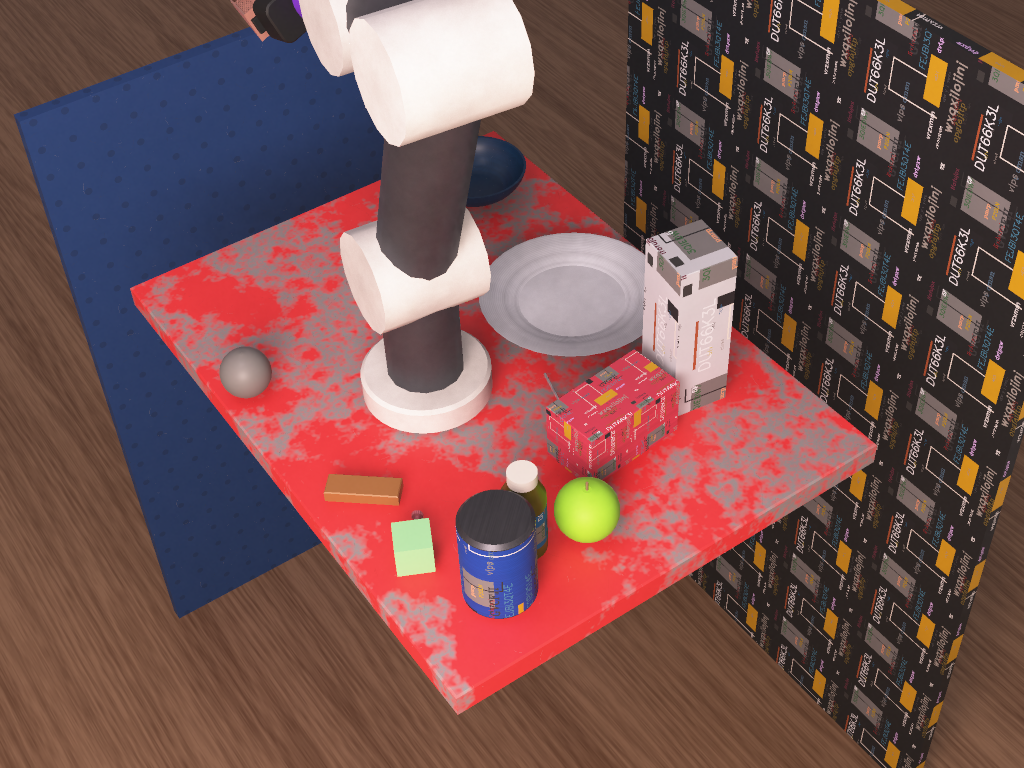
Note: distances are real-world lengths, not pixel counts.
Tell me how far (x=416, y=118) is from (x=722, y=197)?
2.967 feet

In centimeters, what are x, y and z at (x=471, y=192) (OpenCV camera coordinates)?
(-5.1, -24.2, 188.5)

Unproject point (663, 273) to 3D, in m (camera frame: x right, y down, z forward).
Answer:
(0.152, -0.111, 1.491)

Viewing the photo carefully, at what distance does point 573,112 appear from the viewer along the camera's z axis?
363.4 centimetres

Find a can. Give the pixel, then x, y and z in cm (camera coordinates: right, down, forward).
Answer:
[497,553], at (-1.3, 15.3, 134.4)

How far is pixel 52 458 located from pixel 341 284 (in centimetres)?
132.1

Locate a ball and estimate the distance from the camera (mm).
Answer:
(245, 372), 1602 mm

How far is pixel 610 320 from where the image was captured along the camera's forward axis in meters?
1.705

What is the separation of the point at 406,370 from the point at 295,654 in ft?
3.609

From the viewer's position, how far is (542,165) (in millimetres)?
3485

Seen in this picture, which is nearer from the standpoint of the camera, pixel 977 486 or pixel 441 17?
pixel 441 17

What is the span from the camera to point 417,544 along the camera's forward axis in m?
1.438

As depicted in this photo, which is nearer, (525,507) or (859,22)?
(525,507)

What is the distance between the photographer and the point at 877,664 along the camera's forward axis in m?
2.211

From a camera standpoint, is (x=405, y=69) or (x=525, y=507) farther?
(x=525, y=507)

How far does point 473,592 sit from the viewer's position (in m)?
1.398

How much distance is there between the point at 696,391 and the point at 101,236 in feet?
2.966

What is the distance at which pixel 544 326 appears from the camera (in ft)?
5.584

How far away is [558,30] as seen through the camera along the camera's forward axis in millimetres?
3902
